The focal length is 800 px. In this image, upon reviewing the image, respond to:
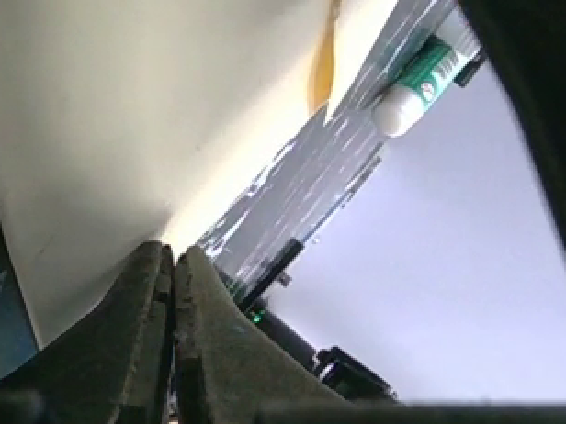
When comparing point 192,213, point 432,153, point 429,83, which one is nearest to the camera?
point 192,213

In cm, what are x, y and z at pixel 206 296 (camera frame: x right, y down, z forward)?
(-1.1, 1.1, 10.8)

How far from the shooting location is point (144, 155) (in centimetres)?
9.9

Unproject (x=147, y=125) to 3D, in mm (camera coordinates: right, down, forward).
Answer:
(-16, -10, 92)

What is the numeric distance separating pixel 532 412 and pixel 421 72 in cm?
33.7

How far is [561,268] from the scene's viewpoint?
799 mm

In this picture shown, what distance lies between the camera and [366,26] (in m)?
0.17

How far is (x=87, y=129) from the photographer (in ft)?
0.25

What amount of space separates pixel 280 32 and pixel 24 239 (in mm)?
51

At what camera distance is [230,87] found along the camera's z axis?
0.11 meters

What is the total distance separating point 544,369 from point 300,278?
0.27m

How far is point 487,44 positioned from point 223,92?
0.04 metres

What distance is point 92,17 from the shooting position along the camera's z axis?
0.06 metres

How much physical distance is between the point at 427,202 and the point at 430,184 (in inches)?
0.91

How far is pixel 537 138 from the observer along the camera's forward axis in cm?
10.0

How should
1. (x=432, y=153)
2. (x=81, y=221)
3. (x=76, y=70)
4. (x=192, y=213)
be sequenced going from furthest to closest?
(x=432, y=153)
(x=192, y=213)
(x=81, y=221)
(x=76, y=70)

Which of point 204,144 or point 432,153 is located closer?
point 204,144

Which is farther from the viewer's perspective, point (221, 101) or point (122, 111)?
point (221, 101)

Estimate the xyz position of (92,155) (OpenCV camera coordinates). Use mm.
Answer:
(-20, -6, 83)

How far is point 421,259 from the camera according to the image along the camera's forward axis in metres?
0.87

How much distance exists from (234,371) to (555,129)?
0.157 ft

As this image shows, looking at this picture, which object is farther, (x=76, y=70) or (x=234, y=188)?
(x=234, y=188)

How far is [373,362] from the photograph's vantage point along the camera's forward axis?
0.96 metres
